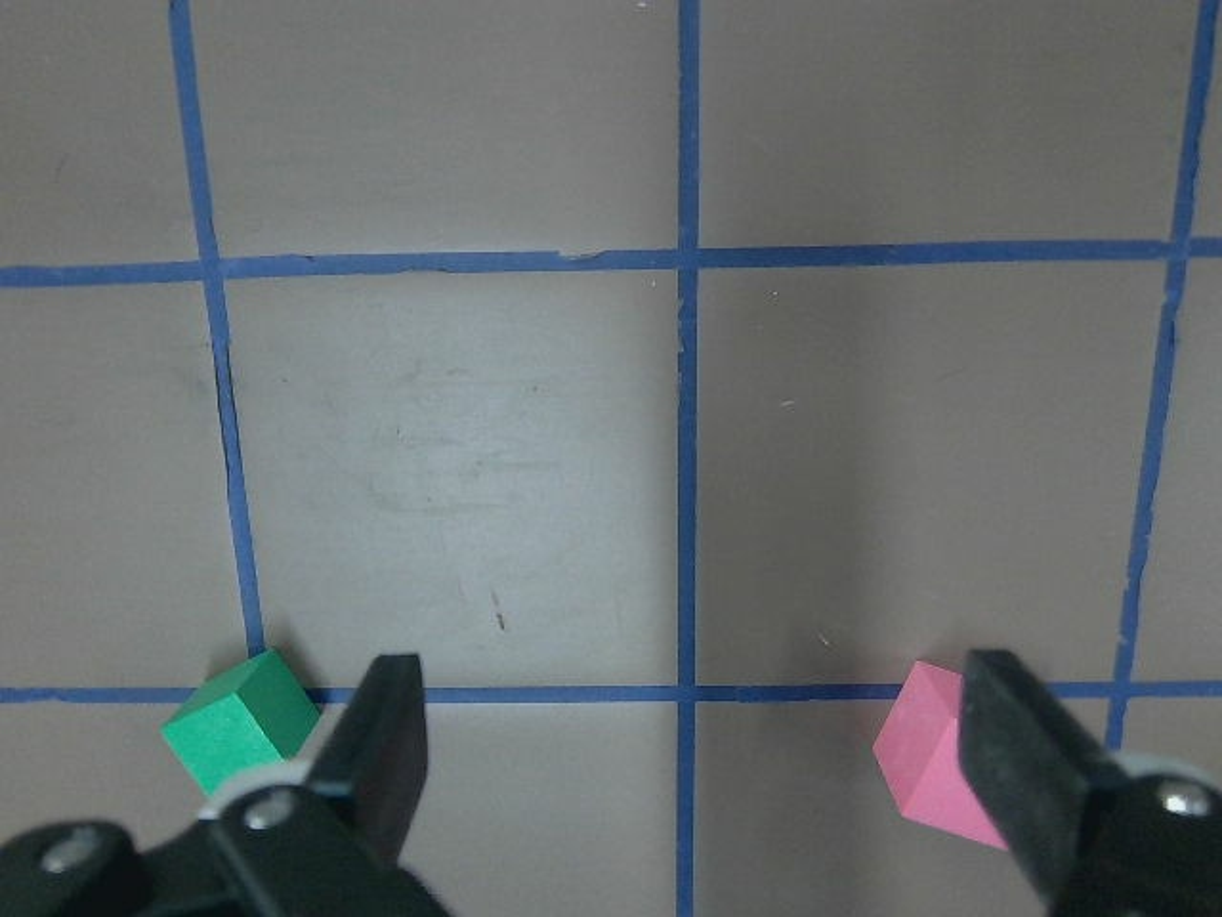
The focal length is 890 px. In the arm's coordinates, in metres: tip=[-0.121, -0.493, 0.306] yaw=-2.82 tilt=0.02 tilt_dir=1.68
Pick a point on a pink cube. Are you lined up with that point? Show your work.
Pink cube: at (927, 747)
Spot straight below the gripper: (664, 400)
Error right in the image ≈ 0.127 m
Error up in the image ≈ -0.169 m
Image right, in the arm's axes = (cos(yaw), sin(yaw)) = (cos(-2.82), sin(-2.82)) = (-0.949, -0.316)
Image up, in the arm's axes = (-sin(yaw), cos(yaw)) = (0.316, -0.949)
Move = error right · image right + error up · image up = 0.127 · (-0.949, -0.316) + (-0.169) · (0.316, -0.949) = (-0.174, 0.120) m
New position = tip + move = (-0.121, -0.493) + (-0.174, 0.120) = (-0.295, -0.373) m
Distance to move = √((-0.174)² + 0.120²) = 0.211 m
Lined up (within 0.02 m)? 0.211 ≥ 0.02, so no
